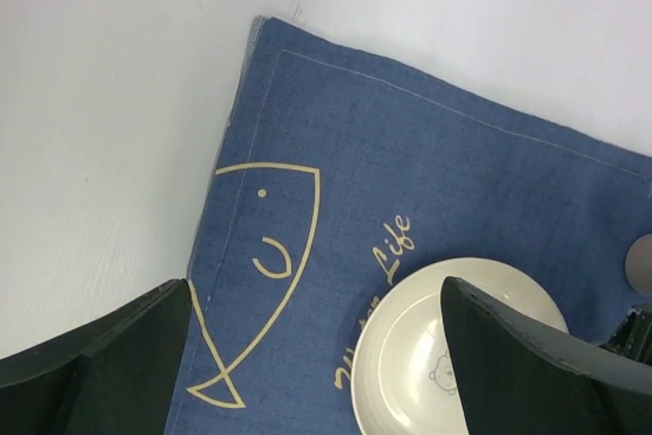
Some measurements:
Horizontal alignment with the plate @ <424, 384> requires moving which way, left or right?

Right.

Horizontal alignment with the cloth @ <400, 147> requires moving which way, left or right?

Right.

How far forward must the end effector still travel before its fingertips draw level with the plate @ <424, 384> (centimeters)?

7.7 cm.

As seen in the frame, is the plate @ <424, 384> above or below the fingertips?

Below.

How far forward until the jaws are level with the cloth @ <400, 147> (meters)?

0.226 m.

